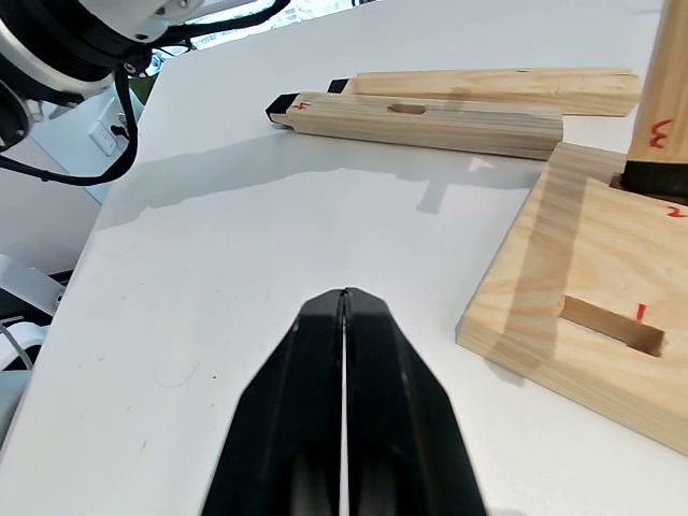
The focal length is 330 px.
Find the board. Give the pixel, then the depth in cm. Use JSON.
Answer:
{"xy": [581, 313], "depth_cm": 14.3}

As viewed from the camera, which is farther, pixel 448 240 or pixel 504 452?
pixel 448 240

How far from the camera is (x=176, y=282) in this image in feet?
0.777

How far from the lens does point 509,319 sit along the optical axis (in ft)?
0.470

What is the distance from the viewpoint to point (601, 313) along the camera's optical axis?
0.138 metres

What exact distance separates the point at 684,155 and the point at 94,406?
33.1cm

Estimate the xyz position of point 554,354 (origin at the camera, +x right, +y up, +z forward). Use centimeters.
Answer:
(8.5, -3.1, 13.2)

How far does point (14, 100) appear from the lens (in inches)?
7.01

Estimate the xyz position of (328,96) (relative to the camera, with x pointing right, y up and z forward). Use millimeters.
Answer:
(-13, 162, 292)

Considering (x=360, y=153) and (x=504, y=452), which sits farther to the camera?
(x=360, y=153)

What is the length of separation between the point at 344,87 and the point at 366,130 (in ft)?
0.252

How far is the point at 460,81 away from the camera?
0.853ft

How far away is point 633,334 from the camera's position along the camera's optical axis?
134mm

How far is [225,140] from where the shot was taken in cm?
33.4

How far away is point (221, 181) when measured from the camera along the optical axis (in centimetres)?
29.5

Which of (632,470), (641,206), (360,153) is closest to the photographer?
(632,470)

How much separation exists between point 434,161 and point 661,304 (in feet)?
0.547

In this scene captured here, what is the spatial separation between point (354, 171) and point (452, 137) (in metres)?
0.078
